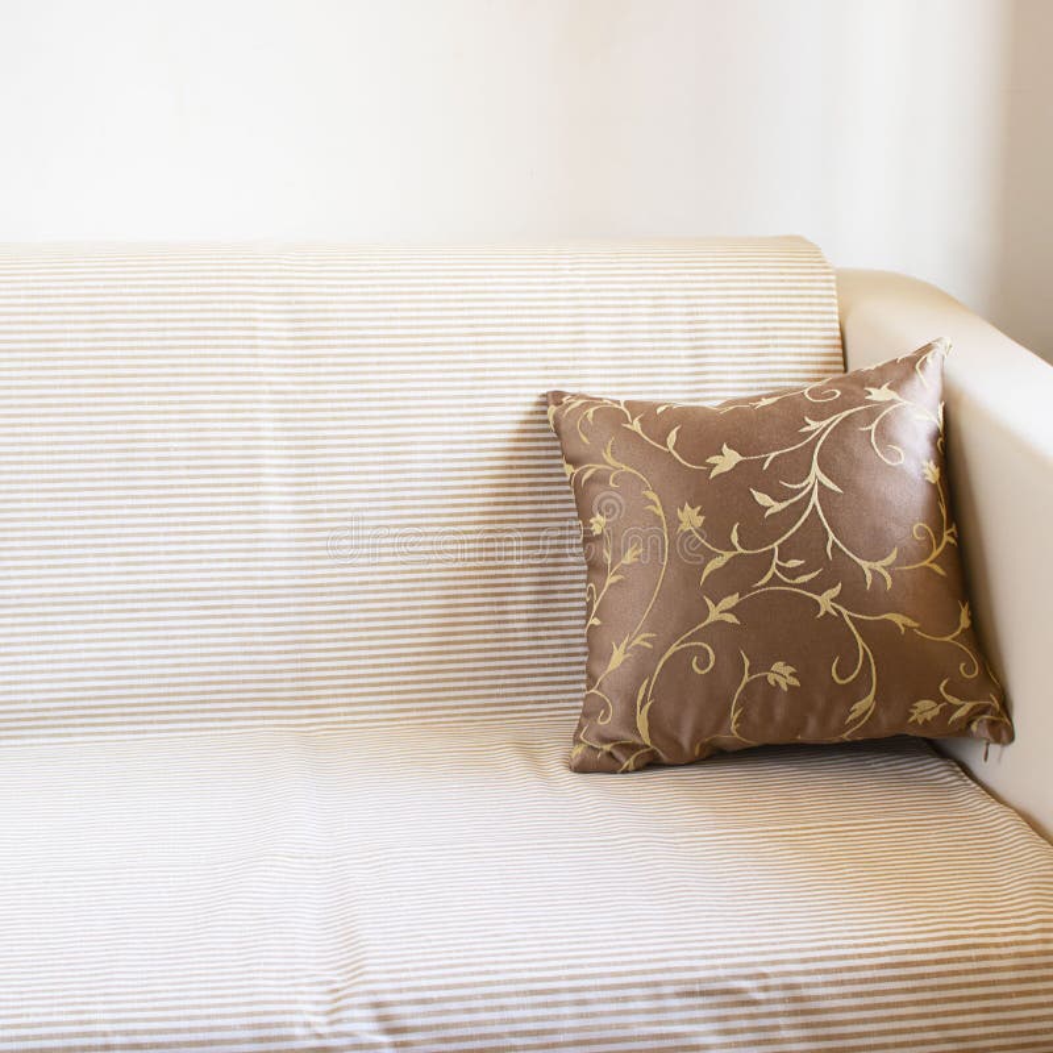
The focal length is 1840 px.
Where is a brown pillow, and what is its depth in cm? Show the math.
Position in the image: (770, 570)
Opposite edges: (589, 574), (960, 566)
Apparent size = √((960 − 589)² + (574 − 566)²) = 371 px
Real size ≈ 38.0 cm
Depth = focal length × real size / apparent size = 1840 × 38.0 / 371 = 188.5 cm
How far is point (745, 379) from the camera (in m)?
2.14
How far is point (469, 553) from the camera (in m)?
2.08
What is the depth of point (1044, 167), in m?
2.47
